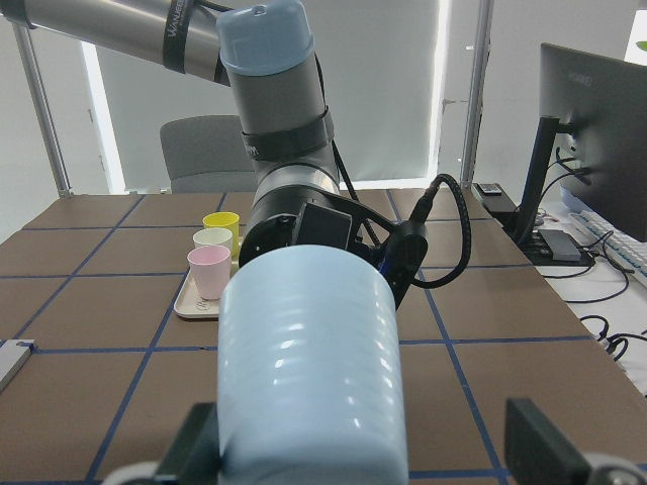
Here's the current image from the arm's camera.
Euclidean the spot at <474, 223>–the spot at <549, 246> (metres): 0.20
Euclidean the spot at <379, 400>–the spot at <219, 175> (metres): 1.99
Euclidean the spot at <386, 409>–the spot at <69, 279> (metres): 0.98
the spot at <219, 175> observed depth (metres): 2.05
the spot at <549, 246> or the spot at <386, 409> farther away: spot at <549, 246>
closest to lens, the spot at <69, 279> or the spot at <379, 400>: spot at <379, 400>
which nearer the spot at <89, 458> vs the spot at <474, 223>: spot at <89, 458>
